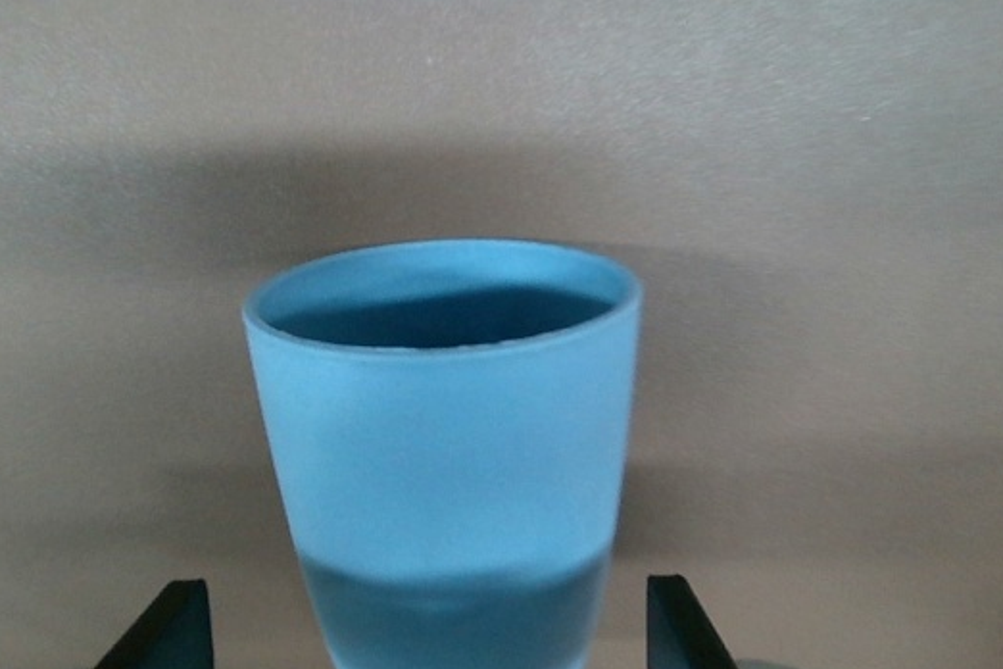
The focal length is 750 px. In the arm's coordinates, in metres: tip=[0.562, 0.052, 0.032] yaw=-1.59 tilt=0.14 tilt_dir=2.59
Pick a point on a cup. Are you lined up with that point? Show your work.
Cup: at (444, 487)
Going straight down, the gripper lands at: (430, 594)
Error right in the image: about 0.006 m
Error up in the image: about 0.038 m
Image right, in the arm's axes = (cos(yaw), sin(yaw)) = (cos(-1.59), sin(-1.59)) = (-0.019, -1.000)
Image up, in the arm's axes = (-sin(yaw), cos(yaw)) = (1.000, -0.019)
Move = error right * image right + error up * image up = 0.006 * (-0.019, -1.000) + 0.038 * (1.000, -0.019) = (0.038, -0.007) m
New position = tip + move = (0.562, 0.052) + (0.038, -0.007) = (0.600, 0.045) m
Length of the move = sqrt(0.038^2 + (-0.007)^2) = 0.039 m
Lined up (within 0.02 m)? 0.039 >= 0.02, so no
